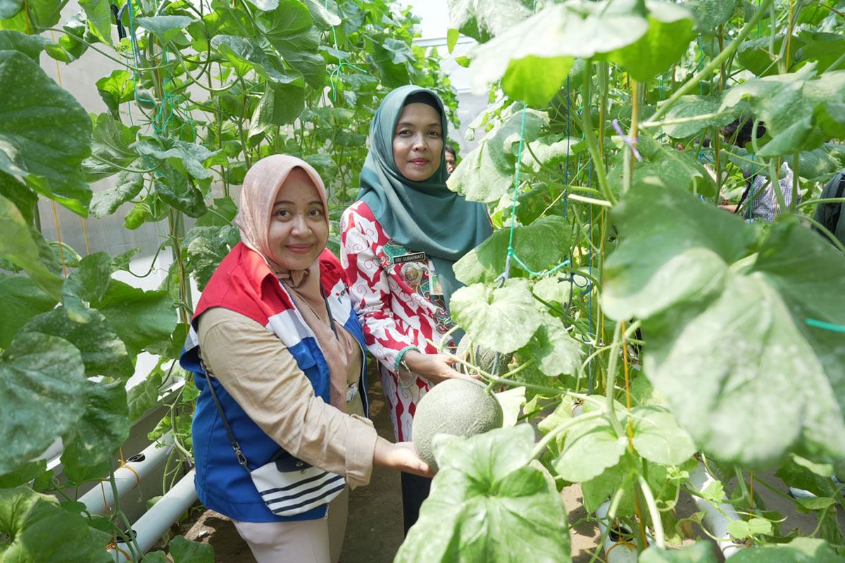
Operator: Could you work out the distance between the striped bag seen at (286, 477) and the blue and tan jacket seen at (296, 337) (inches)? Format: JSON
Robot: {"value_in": 12.7}
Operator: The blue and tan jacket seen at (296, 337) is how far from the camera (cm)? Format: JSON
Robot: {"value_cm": 211.2}
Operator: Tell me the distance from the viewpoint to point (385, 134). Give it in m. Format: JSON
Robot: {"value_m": 2.624}
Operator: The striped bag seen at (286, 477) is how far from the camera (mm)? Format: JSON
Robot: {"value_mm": 2148}
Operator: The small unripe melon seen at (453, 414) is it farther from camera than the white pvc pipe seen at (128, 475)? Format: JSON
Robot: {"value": false}
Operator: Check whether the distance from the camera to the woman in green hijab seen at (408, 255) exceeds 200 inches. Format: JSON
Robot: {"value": false}
